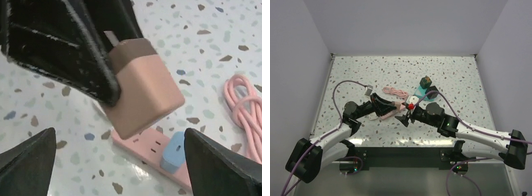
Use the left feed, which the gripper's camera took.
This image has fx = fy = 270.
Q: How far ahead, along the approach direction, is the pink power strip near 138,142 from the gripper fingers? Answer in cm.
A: Along the gripper's pointing direction, the pink power strip near 138,142 lies ahead of the fingertips by 11.4 cm.
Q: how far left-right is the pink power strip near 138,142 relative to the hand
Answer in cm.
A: Lining my fingers up with the pink power strip near 138,142 takes a sideways move of 2.4 cm to the right.
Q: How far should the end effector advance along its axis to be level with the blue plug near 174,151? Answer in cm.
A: For the fingertips to be even with the blue plug near 174,151, the arm must advance 7.7 cm.
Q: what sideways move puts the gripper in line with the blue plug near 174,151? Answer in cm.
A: The arm's lateral step to align the jaws with the blue plug near 174,151 is 6.4 cm to the right.
